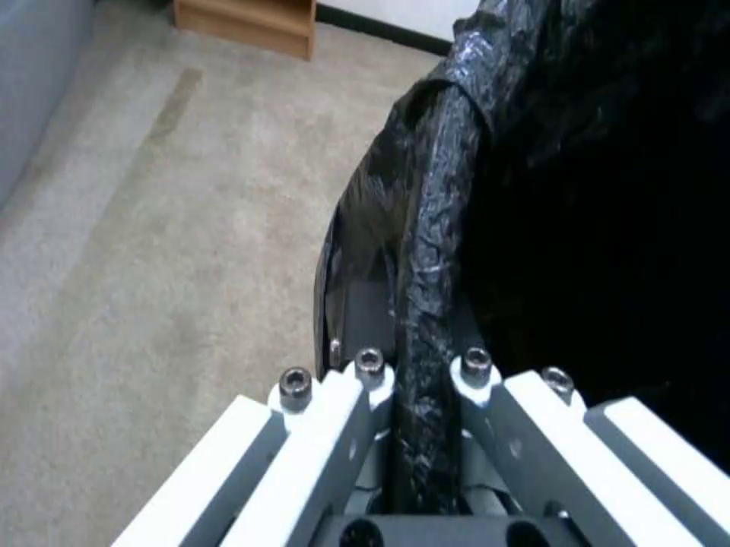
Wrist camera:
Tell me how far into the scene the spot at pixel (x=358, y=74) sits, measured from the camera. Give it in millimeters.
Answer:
1178
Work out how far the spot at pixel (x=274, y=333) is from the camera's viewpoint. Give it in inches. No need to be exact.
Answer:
22
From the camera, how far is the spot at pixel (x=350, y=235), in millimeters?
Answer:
144
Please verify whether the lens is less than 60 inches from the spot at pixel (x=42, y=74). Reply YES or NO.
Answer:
YES
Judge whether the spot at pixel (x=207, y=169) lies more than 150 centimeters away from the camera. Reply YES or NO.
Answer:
NO
